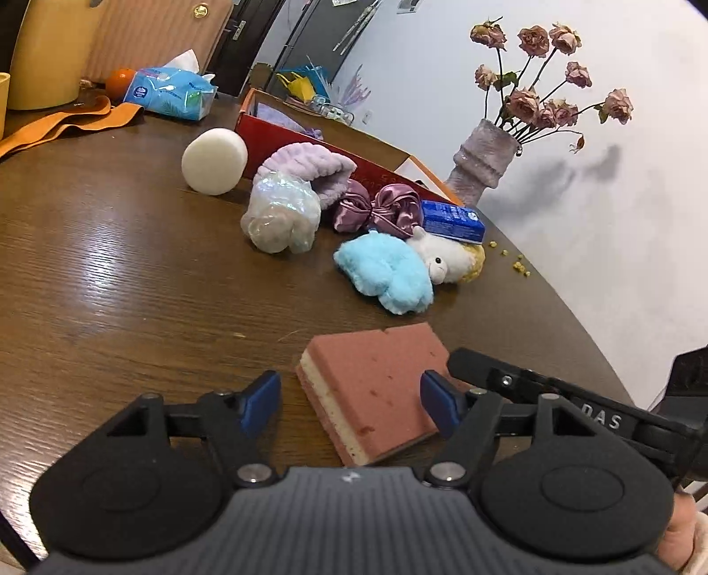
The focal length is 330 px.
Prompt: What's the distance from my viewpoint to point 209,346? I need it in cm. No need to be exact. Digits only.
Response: 17

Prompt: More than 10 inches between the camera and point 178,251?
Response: Nope.

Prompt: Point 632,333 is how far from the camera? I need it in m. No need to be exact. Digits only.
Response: 0.53

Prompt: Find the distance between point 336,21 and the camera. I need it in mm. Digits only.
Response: 2197

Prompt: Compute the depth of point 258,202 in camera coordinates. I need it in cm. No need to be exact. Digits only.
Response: 24

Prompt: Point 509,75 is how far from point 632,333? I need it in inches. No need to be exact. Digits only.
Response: 24

